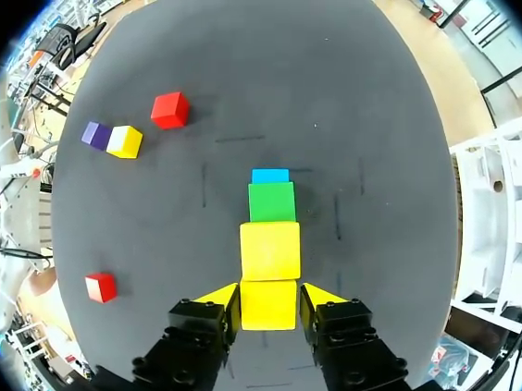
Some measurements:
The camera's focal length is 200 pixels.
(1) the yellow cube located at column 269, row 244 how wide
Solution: About 3.0 cm across.
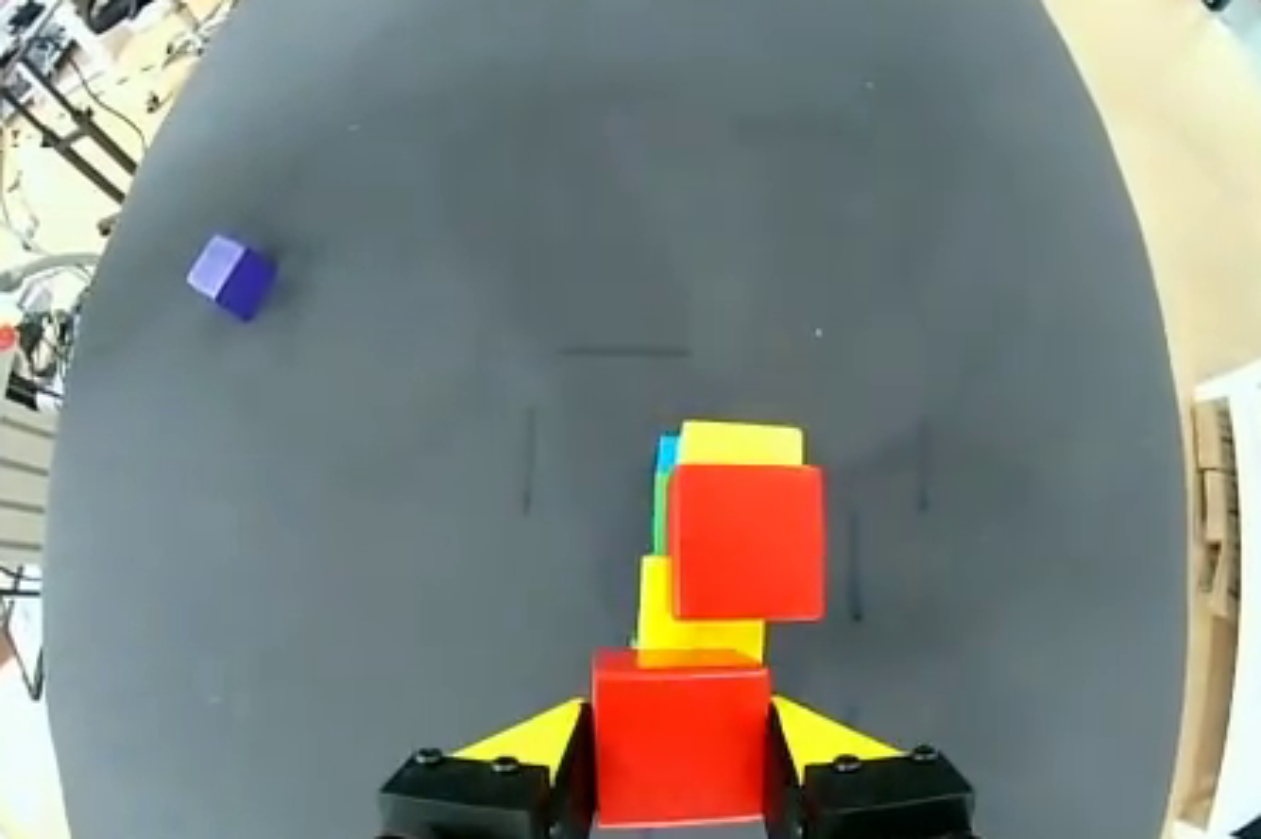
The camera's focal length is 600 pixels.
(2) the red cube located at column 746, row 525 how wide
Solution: About 3.0 cm across.
